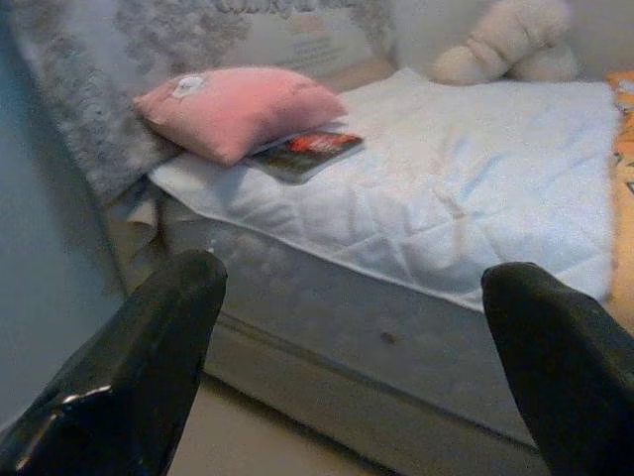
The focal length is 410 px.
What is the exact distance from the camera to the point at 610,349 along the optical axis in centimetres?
6.4

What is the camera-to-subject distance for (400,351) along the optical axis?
63.4 centimetres

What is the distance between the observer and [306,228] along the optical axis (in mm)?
660

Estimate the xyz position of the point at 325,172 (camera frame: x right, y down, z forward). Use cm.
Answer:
(0.6, -12.1, 72.7)

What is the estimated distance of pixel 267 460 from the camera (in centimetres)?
88.1

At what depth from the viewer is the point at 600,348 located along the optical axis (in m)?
0.064

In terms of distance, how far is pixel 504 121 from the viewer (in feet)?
3.051

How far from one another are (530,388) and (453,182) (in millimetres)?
614

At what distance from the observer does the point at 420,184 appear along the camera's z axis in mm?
659

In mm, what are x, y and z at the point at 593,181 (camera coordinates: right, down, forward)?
(422, -90, 629)

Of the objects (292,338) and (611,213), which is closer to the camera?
(611,213)

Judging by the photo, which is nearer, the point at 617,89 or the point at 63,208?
the point at 63,208

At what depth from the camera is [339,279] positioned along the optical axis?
2.081 feet

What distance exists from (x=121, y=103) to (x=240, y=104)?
0.250 metres

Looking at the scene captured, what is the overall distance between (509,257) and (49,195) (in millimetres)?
911

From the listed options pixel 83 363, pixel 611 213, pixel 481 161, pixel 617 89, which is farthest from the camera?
pixel 617 89

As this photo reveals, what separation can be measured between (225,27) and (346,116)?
0.368 metres
